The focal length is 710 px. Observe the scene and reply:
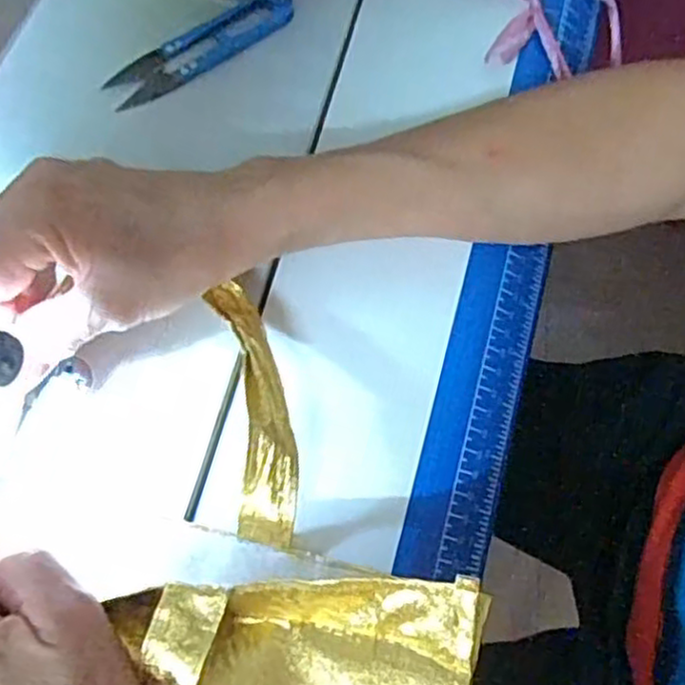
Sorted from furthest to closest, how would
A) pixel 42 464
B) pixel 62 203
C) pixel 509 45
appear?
pixel 509 45, pixel 42 464, pixel 62 203

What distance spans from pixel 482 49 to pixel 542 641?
1.325 ft

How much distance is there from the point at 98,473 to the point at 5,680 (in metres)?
0.096

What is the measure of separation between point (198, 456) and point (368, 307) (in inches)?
3.96

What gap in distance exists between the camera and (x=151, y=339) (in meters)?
0.339

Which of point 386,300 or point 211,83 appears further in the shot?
point 211,83

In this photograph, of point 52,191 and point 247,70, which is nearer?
point 52,191

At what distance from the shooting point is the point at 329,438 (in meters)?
0.319

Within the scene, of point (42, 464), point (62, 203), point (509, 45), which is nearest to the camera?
point (62, 203)

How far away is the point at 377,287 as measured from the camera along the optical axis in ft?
1.091

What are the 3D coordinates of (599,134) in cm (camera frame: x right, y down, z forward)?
(11.1, -8.9, 29.3)

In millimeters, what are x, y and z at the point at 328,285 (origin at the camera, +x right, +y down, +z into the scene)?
(-4, -26, 336)

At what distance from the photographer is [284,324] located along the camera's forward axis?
13.15 inches

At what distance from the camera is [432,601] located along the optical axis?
0.262 m

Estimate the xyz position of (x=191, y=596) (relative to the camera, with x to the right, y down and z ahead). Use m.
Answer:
(-0.053, 0.094, 0.266)

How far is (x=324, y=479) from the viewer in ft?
1.025

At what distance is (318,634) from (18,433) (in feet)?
0.517

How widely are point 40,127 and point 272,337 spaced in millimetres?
157

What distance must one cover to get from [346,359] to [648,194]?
15.6 centimetres

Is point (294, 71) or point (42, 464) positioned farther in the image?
point (294, 71)

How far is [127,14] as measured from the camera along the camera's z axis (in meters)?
0.390

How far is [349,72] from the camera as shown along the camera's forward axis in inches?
14.68

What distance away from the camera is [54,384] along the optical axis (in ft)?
1.107
